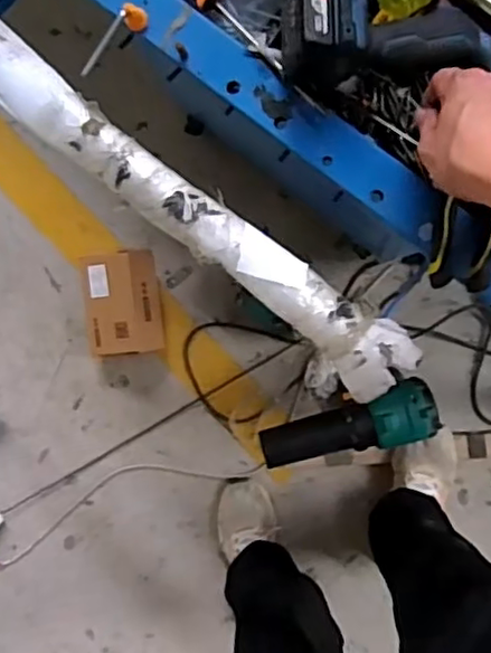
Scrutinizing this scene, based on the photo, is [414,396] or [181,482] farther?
[181,482]

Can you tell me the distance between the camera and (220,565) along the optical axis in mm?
1375

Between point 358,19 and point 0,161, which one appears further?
point 0,161

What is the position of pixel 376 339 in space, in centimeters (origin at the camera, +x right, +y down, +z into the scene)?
(10.3, 0.9, 54.7)

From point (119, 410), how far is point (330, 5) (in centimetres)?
103.2

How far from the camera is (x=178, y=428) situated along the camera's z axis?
54.57 inches

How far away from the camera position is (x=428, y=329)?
51.03 inches

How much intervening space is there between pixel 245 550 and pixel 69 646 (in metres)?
0.444

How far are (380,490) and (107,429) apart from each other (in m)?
0.546

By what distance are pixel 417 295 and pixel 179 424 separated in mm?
524

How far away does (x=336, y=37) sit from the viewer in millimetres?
508

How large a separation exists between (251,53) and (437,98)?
0.564 feet

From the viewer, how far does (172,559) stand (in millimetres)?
1472

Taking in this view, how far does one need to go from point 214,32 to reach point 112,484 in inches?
41.50

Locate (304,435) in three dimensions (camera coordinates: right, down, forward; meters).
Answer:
(0.091, 0.165, 1.077)

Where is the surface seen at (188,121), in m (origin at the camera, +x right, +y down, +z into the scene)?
(-0.109, -0.394, 1.304)

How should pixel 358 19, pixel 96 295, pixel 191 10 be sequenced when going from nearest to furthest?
pixel 358 19 < pixel 191 10 < pixel 96 295

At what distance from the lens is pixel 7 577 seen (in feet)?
4.710

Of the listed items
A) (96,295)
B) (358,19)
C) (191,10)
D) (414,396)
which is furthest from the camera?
(96,295)

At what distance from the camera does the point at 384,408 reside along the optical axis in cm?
107.0

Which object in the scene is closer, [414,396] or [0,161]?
[414,396]

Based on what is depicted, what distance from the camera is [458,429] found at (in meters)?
1.329

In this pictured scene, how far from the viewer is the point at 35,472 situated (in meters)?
1.420
